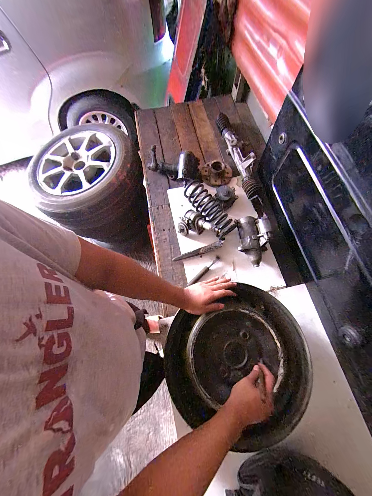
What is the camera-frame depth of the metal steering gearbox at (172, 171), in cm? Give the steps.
Opposite edges: (148, 166), (201, 175)
True size across the view ≈ 24.5 cm
Size in the image = √((201 - 148)² + (175 - 166)²) = 54 px
Focal length ≈ 180 px
Depth = focal length · true size / size in the image = 180 · 24.5 / 54 = 81.7 cm
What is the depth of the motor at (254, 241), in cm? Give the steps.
Opposite edges: (253, 216), (253, 267)
True size across the view ≈ 19.3 cm
Size in the image = 267 - 216 = 51 px
Depth = focal length · true size / size in the image = 180 · 19.3 / 51 = 68.1 cm
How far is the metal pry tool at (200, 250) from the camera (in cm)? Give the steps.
Opposite edges: (172, 261), (223, 242)
True size across the view ≈ 21.2 cm
Size in the image = √((223 - 172)² + (261 - 242)²) = 54 px
Depth = focal length · true size / size in the image = 180 · 21.2 / 54 = 70.7 cm
